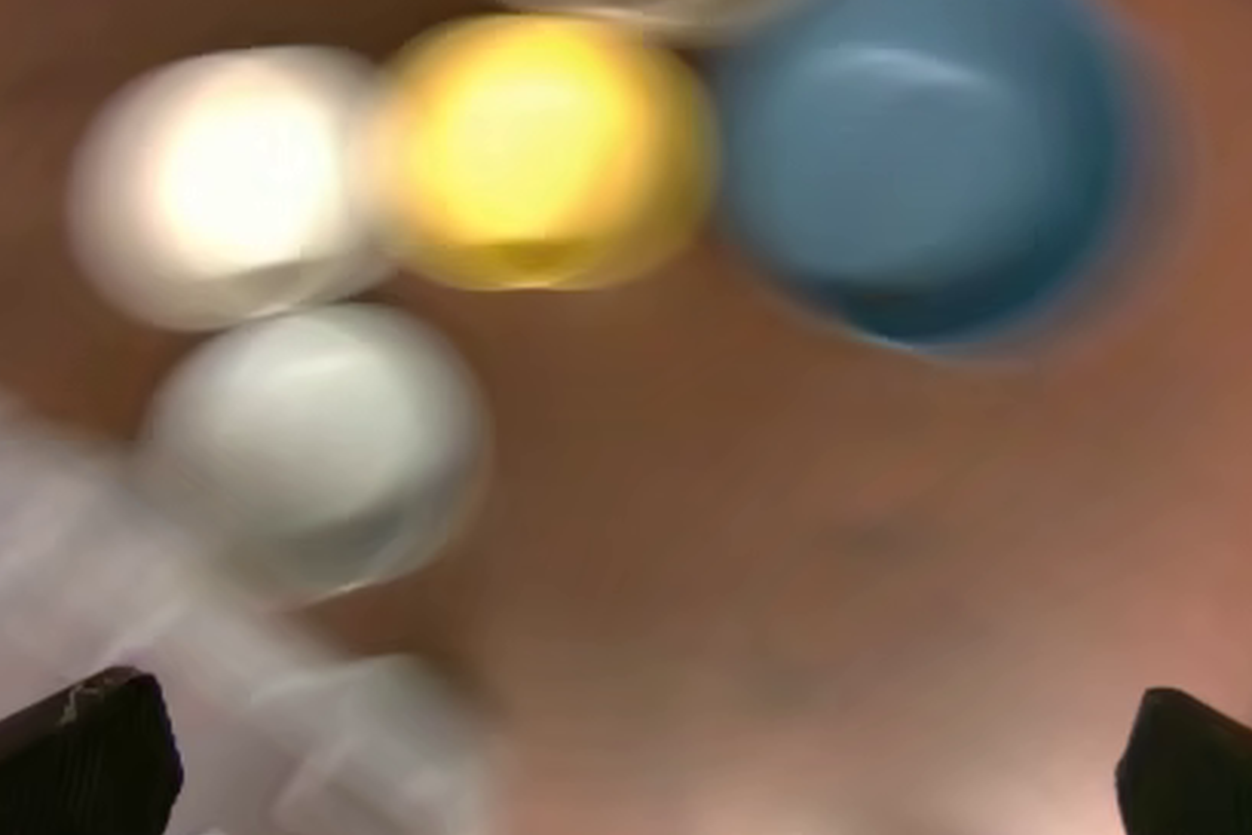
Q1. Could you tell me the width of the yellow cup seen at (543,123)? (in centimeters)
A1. 15.3

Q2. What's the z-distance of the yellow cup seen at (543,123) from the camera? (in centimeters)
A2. 45.4

